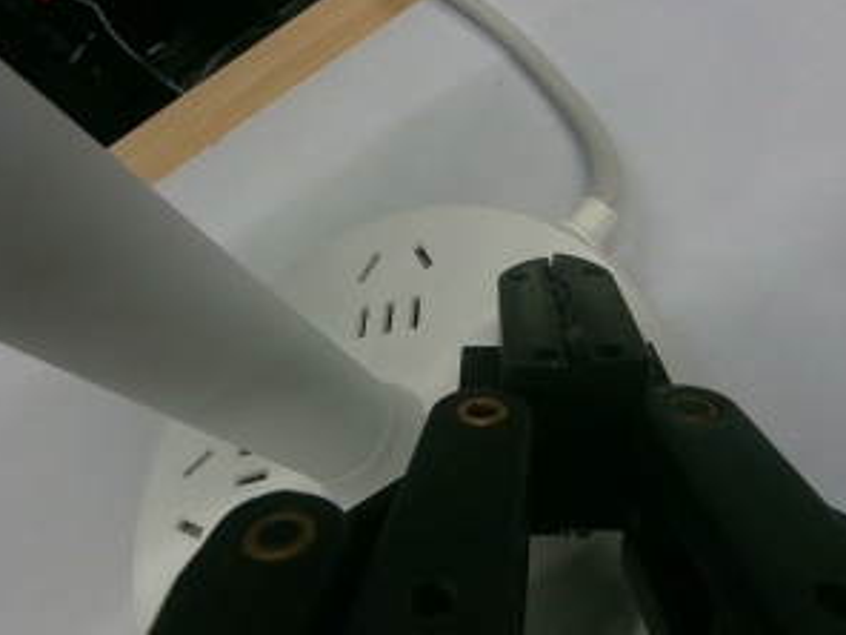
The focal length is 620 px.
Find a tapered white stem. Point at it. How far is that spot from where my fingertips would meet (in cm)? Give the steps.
Where the fingertips would meet: pixel (544, 333), depth ≈ 11.4 cm
Tapered white stem: pixel (101, 293), depth ≈ 6.5 cm
Ahead = object depth - fingertip depth = 6.5 - 11.4 = -4.9 cm
Right of the fingertips ≈ -5.0 cm
Down from the fingertips ≈ -0.7 cm
Total distance = √(ahead² + right² + down²) = √((-4.9)² + (-5.0)² + (-0.7)²) = 7.0 cm
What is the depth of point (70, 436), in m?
0.202
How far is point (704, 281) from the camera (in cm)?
14.5
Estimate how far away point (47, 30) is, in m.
1.379
